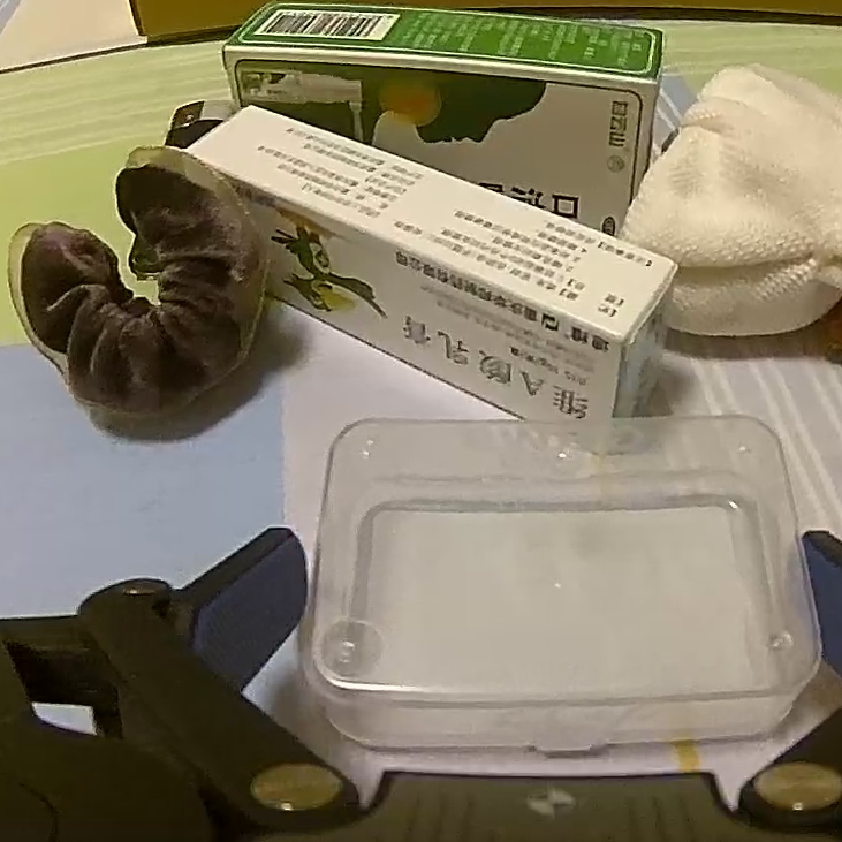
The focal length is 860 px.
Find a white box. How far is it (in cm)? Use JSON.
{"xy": [529, 311], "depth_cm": 17.5}
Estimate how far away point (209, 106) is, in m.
0.27
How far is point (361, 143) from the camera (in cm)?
22.6
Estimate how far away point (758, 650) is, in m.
0.16
